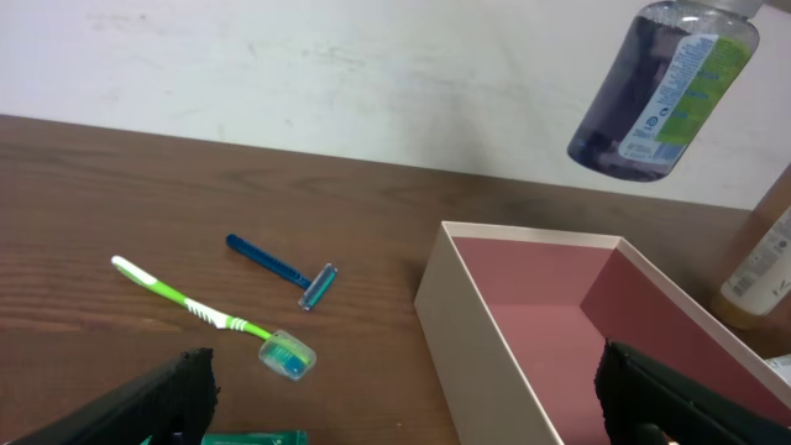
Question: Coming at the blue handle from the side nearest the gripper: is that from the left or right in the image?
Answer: right

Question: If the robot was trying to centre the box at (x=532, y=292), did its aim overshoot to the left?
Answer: yes

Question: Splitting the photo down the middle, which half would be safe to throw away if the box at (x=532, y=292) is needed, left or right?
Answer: left

